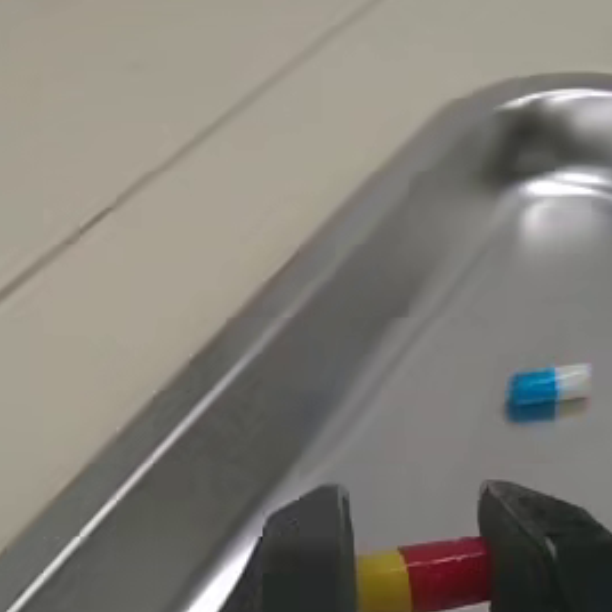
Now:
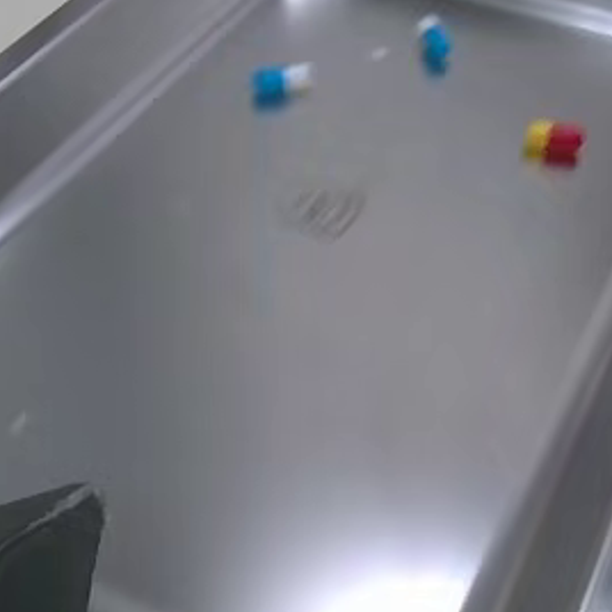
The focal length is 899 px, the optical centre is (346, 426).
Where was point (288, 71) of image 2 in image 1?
[560, 375]
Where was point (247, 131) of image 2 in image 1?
[508, 464]
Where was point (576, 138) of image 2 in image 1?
out of view
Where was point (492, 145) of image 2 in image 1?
out of view
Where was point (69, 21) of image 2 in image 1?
[273, 319]
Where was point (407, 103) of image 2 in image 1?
out of view
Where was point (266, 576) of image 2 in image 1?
out of view
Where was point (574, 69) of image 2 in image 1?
out of view
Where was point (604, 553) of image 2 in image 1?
out of view
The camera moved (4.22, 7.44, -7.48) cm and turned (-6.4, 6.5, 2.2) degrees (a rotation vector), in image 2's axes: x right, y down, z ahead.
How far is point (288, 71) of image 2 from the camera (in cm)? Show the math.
Same point in image 1: (560, 375)
Lens distortion: small
Without the rotation = (560, 375) rotated by (6.4, -6.5, -2.2) degrees = (453, 269)
Disparity in y = 269 − 71 = 198 px
Pixels from centre = 269 − 426 = -157 px
Depth = (focal length × move down − pixels from centre × move ahead) / disparity = (899 × 7.44 − (-157) × (-7.48)) / 198 = (6688.56 − 1174.36) / 198 = 5514.2 / 198 = 27.8 cm
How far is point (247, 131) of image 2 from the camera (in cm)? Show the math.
Same point in image 1: (508, 464)
Lens distortion: small
Without the rotation = (508, 464) rotated by (6.4, -6.5, -2.2) degrees = (404, 359)
Disparity in y = 359 − 131 = 228 px
Pixels from centre = 359 − 426 = -67 px
Depth = (focal length × move down − pixels from centre × move ahead) / disparity = (899 × 7.44 − (-67) × (-7.48)) / 228 = (6688.56 − 501.16) / 228 = 6187.4 / 228 = 27.1 cm
